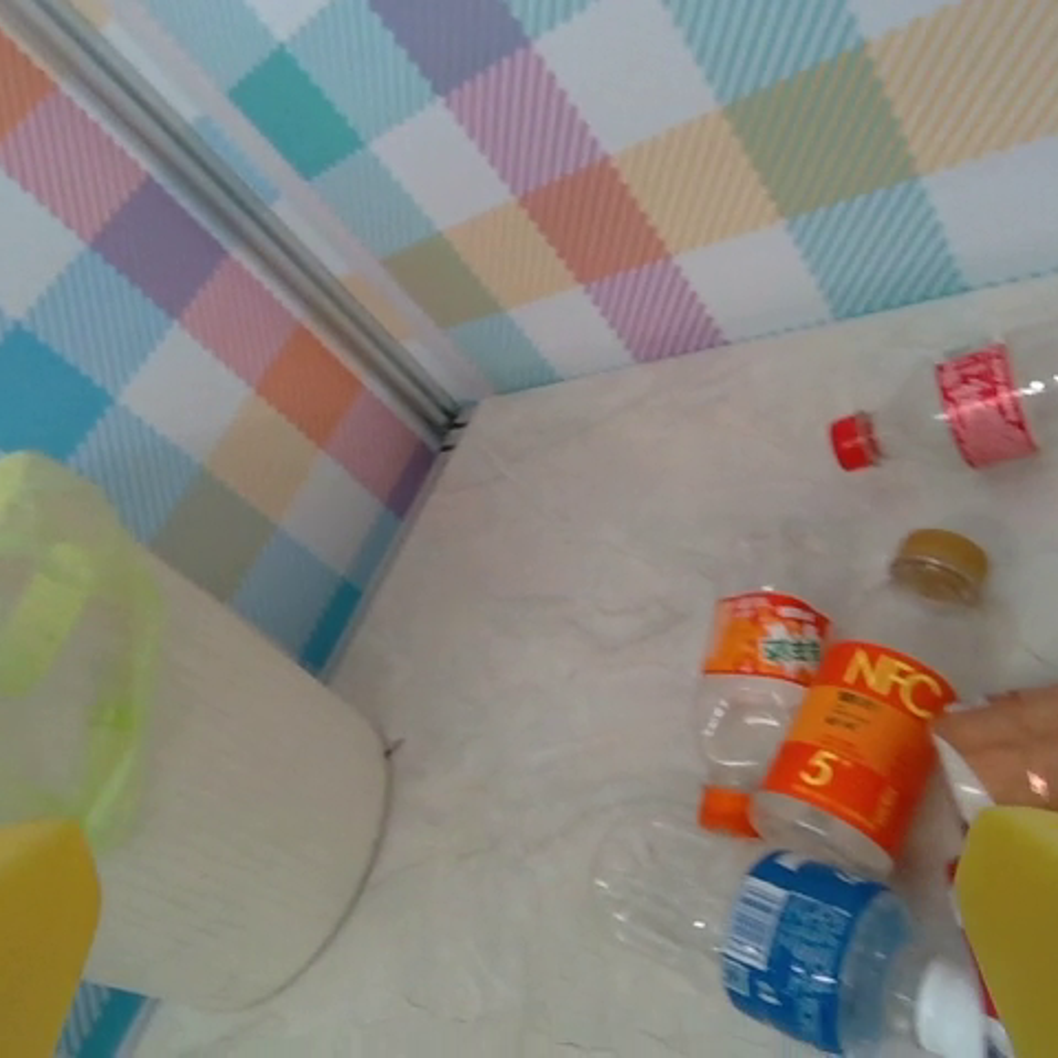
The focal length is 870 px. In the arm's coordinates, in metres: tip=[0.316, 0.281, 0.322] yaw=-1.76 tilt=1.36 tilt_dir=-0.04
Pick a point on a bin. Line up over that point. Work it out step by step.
Bin: at (80, 750)
Where the gripper would land: below the image
Gap right in the image ≈ -0.322 m
Gap up in the image ≈ 0.196 m
Image right, in the arm's axes = (cos(yaw), sin(yaw)) = (cos(-1.76), sin(-1.76)) = (-0.188, -0.982)
Image up, in the arm's axes = (-sin(yaw), cos(yaw)) = (0.982, -0.188)
Move = gap right × image right + gap up × image up = -0.322 × (-0.188, -0.982) + 0.196 × (0.982, -0.188) = (0.253, 0.279) m
Goal = tip + move = (0.316, 0.281) + (0.253, 0.279) = (0.569, 0.560) m
Distance to move = √(0.253² + 0.279²) = 0.377 m
Already lined up (within 0.02 m)? 0.377 ≥ 0.02, so no
